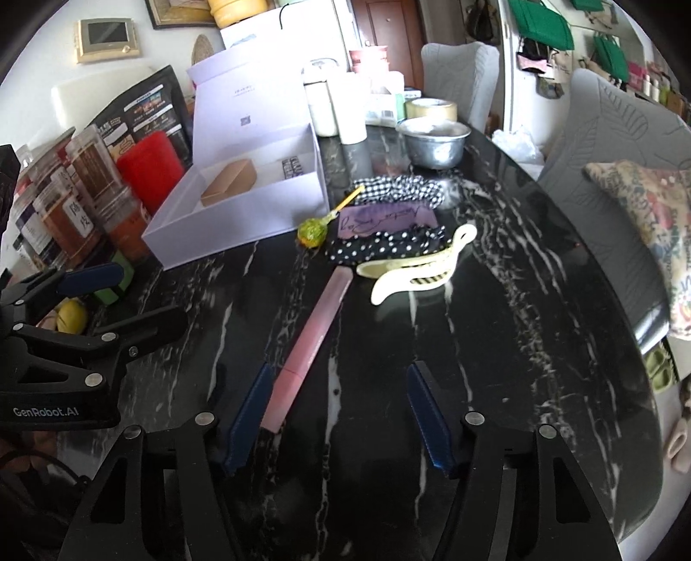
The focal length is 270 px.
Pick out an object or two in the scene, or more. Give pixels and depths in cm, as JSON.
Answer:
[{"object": "metal bowl", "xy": [434, 140], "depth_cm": 26.0}, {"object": "dark printed pack", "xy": [294, 166], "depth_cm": 33.4}, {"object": "green lollipop", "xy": [312, 231], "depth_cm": 23.3}, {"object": "tan carton", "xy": [229, 186], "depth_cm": 30.6}, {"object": "purple card", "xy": [385, 218], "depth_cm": 23.4}, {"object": "pink tube", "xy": [309, 345], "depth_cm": 17.3}]

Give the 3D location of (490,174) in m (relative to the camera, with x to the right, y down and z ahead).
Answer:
(0.200, -0.161, 0.286)

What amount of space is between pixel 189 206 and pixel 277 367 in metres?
0.327

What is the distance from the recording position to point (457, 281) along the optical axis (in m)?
0.195

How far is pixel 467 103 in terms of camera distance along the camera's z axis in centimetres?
45.2

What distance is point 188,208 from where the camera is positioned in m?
0.358

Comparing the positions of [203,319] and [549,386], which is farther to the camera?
[203,319]

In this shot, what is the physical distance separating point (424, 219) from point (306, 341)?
0.148 m

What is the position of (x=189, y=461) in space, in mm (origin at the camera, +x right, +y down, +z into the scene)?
(-40, 44, 52)

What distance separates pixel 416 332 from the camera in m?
0.176

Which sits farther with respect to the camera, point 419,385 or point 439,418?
point 419,385

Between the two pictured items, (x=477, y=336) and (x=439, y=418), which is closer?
(x=439, y=418)

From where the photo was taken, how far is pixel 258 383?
0.095 meters

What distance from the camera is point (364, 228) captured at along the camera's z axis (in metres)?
0.230

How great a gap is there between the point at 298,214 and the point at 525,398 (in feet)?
0.841

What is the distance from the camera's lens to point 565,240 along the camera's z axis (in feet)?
0.645

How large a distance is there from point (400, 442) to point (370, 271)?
0.411 ft

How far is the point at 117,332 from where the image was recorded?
0.273 feet
